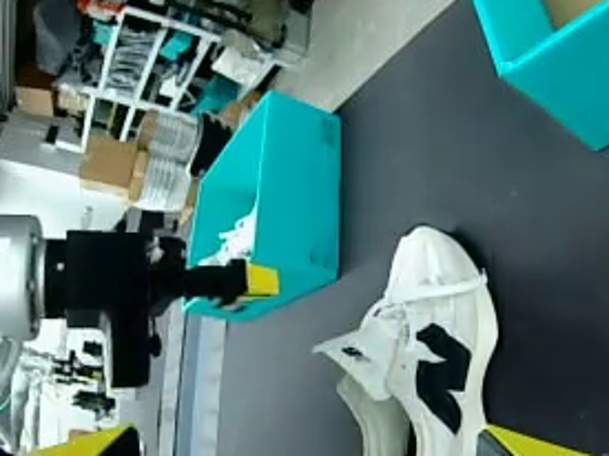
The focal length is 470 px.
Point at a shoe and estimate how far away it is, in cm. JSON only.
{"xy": [413, 375], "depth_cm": 37.8}
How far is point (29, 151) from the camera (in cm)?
450.8
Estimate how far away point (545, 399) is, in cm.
34.6
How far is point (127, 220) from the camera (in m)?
4.411
